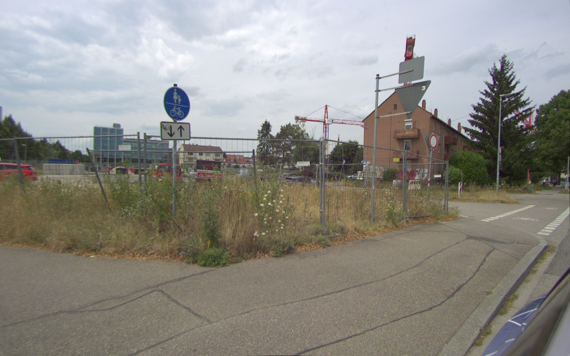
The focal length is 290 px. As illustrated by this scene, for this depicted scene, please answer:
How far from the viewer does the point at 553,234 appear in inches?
320

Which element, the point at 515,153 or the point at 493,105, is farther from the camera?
the point at 493,105

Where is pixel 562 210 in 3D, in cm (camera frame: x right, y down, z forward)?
(1395, 171, 1460)

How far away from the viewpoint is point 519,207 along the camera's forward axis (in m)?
15.9

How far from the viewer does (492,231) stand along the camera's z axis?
7.57m

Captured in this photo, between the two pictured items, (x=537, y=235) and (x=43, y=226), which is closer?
(x=43, y=226)

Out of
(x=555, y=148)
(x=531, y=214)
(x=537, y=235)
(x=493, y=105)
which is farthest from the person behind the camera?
(x=555, y=148)

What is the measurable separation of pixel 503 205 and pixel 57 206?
20566 mm

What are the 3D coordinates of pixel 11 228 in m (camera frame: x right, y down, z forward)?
(-4.90, 0.95, 5.36)

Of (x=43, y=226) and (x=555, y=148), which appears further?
(x=555, y=148)

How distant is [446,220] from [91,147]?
30.8 feet

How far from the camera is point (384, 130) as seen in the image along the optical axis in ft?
142

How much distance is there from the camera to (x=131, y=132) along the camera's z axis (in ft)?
18.5

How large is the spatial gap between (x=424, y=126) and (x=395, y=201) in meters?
36.5

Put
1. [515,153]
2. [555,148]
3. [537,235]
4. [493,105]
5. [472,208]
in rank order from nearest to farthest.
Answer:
[537,235], [472,208], [515,153], [493,105], [555,148]

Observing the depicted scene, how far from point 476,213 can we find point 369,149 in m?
32.6

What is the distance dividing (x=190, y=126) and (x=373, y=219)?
4618mm

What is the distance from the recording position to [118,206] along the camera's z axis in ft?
21.6

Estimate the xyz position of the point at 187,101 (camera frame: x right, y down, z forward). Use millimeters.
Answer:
(-1820, -1383, 5746)

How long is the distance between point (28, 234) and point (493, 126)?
49892 mm

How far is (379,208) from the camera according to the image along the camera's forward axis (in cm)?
797

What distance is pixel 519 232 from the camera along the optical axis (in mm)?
7931

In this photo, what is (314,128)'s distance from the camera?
2679 inches
